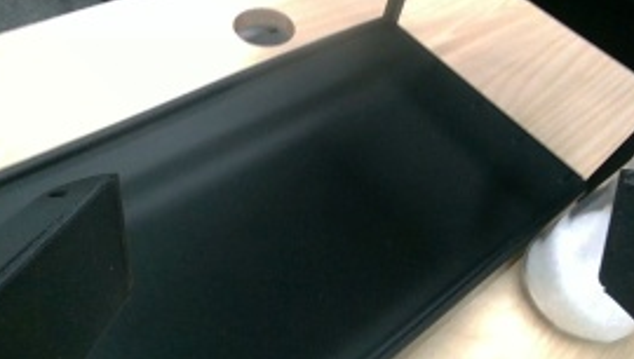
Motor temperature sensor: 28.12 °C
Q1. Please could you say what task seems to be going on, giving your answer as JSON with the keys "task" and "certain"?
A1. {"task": "possibly handling the rounded whitish object near the gripper", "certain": false}

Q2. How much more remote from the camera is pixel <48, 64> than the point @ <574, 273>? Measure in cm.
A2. around 7.8 cm

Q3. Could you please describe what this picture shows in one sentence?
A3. A close view from a gripper shows a large black tray-like surface on light wood, with a round hole in the wood at the top and a rounded whitish object at the lower right.

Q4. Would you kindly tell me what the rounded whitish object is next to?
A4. The black tray-like surface

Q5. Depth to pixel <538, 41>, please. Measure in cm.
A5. around 43.5 cm

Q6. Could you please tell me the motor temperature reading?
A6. 28.12 °C

